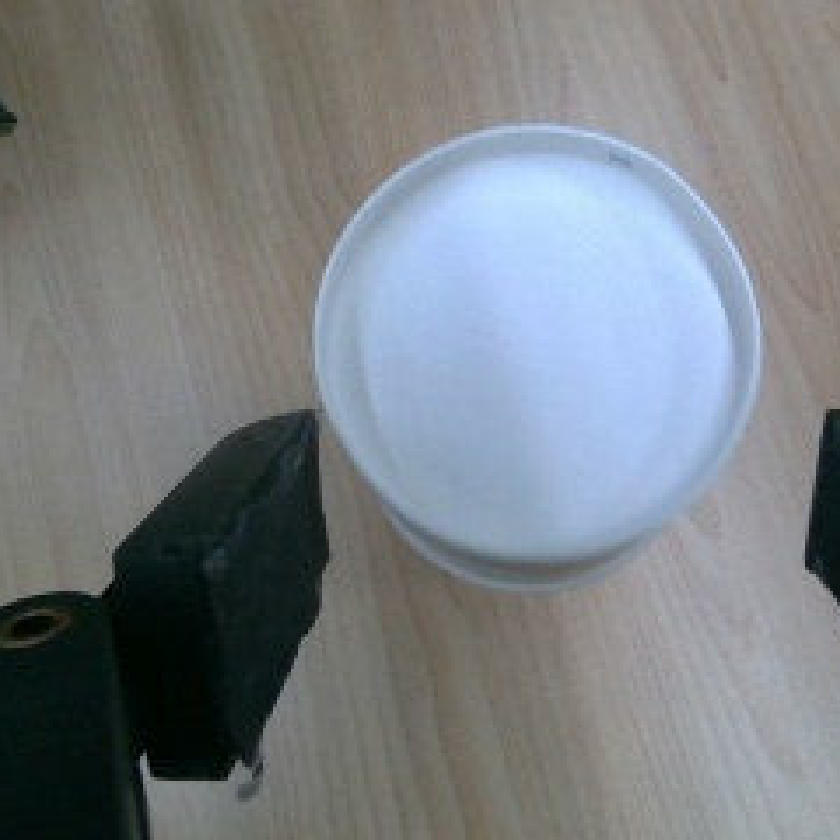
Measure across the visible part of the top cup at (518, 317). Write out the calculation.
Actual span ≈ 6.2 cm
Edges: (411, 161), (663, 527)
Apparent span = √((663 - 411)² + (527 - 161)²) = 444 px
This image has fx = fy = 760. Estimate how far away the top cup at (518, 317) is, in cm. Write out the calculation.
Distance from the camera = focal length × actual span / apparent span = 760 × 6.2 / 444 = 10.6 cm
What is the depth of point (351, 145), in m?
0.297
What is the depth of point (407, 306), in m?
0.106
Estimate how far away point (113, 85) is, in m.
0.304
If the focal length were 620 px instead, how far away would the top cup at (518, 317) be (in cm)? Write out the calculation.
Distance from the camera = focal length × actual span / apparent span = 620 × 6.2 / 444 = 8.7 cm
